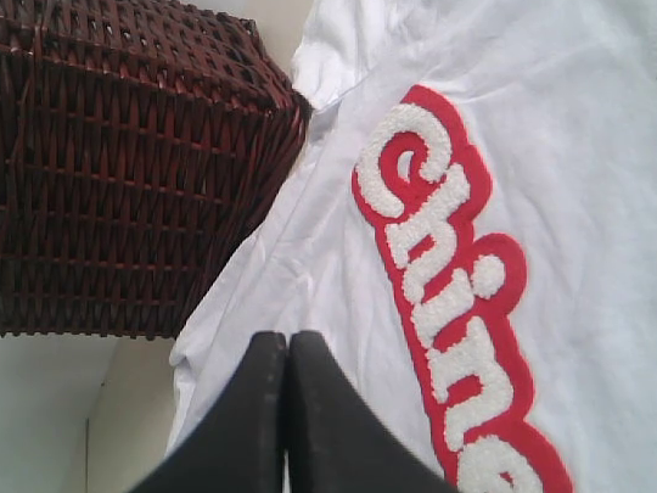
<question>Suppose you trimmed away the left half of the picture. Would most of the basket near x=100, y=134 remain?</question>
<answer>No.</answer>
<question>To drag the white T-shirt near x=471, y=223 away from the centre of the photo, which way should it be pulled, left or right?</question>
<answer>Right.</answer>
